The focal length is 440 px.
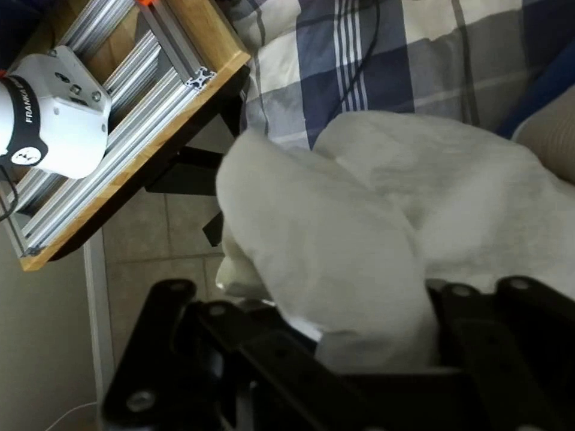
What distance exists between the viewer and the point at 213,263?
5.260 feet

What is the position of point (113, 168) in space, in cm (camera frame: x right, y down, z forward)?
(-28.5, -7.7, 71.1)

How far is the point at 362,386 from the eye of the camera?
85 mm

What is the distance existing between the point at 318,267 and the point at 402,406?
0.176ft

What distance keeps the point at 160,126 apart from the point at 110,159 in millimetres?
97

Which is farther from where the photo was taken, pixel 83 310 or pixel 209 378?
pixel 83 310

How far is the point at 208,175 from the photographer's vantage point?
959 millimetres

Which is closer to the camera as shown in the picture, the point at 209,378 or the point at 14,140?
the point at 209,378

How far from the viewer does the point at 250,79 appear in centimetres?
71.5

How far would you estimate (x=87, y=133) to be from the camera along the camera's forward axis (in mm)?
665

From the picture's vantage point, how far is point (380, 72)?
595 millimetres

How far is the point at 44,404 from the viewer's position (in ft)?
5.024

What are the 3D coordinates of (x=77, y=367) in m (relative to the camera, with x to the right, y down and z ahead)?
(-0.813, 0.589, 1.672)

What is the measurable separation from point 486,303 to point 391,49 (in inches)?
21.03

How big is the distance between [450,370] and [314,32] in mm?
624

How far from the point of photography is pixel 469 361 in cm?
9.0

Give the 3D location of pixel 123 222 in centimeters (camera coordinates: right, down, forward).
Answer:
(-68.9, 3.2, 181.6)

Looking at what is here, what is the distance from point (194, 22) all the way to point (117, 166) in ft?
0.852

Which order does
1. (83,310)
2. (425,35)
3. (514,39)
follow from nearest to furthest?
1. (514,39)
2. (425,35)
3. (83,310)

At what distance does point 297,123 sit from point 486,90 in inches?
10.15

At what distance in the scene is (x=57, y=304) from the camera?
1.613 meters

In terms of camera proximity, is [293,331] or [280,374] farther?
[293,331]

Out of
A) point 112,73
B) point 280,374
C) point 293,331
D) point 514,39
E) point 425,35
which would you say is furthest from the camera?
point 112,73
